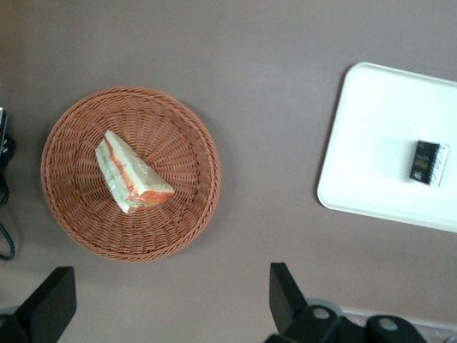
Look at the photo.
My fingers vs the round reddish-brown wicker basket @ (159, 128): how far apart, left to right?
(A) 0.09 meters to the left
(B) 0.09 meters to the right
-> (A) 0.09 meters to the left
Depth of the round reddish-brown wicker basket from the viewer?
(A) 0.57 meters
(B) 0.32 meters
(C) 1.01 meters
(D) 0.18 meters
-> (A) 0.57 meters
